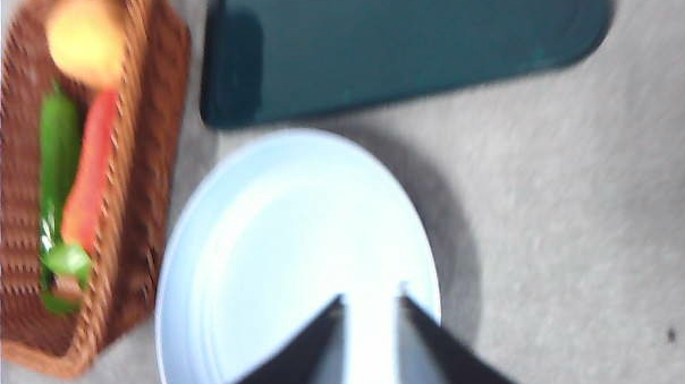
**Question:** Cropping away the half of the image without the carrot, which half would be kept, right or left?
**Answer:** left

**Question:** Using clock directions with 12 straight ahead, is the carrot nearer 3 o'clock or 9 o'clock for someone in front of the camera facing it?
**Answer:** 3 o'clock

